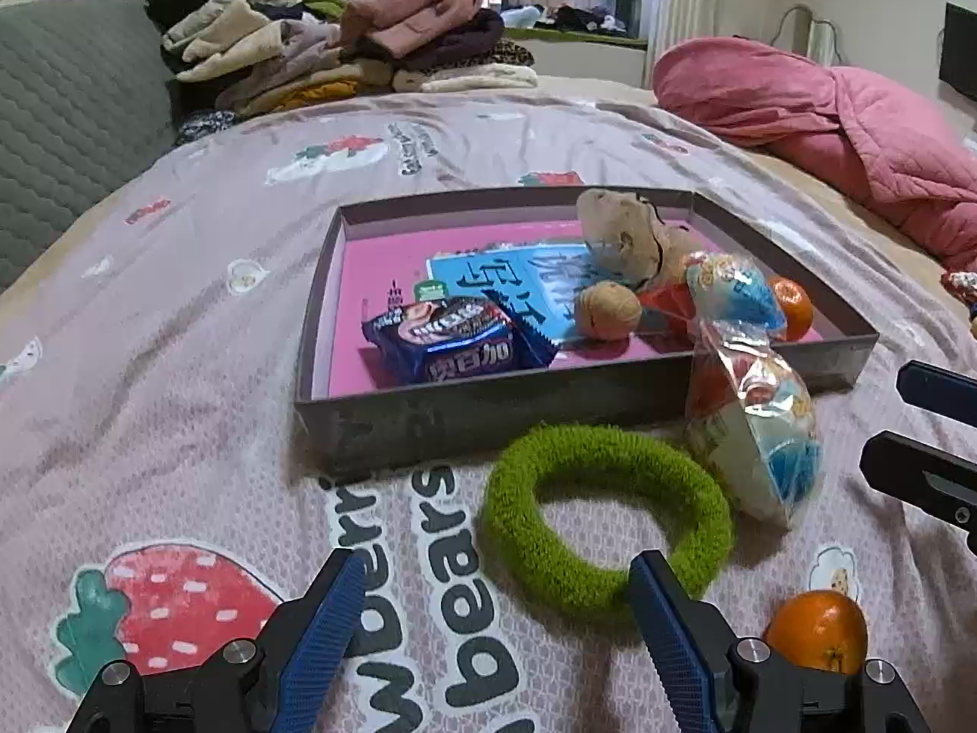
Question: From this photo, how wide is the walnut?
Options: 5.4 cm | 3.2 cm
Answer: 3.2 cm

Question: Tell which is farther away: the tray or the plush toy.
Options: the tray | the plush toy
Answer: the plush toy

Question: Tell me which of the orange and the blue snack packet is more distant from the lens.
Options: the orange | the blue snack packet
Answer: the orange

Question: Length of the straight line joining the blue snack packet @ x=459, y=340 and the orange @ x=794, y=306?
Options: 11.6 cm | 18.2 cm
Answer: 18.2 cm

